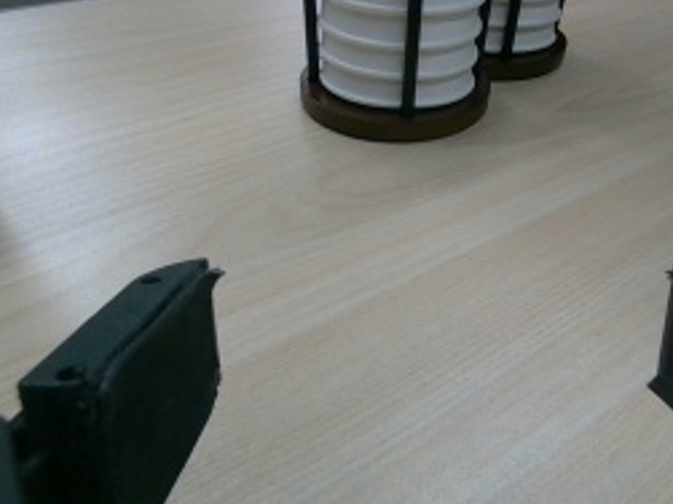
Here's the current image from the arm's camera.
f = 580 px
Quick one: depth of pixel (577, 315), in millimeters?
201 mm

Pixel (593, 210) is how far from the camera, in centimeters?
24.9 cm

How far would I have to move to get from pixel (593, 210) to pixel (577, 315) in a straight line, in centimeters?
6.9 cm

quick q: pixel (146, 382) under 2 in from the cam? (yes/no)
no

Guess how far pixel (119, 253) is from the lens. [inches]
9.3 in

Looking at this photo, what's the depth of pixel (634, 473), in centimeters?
15.4 cm

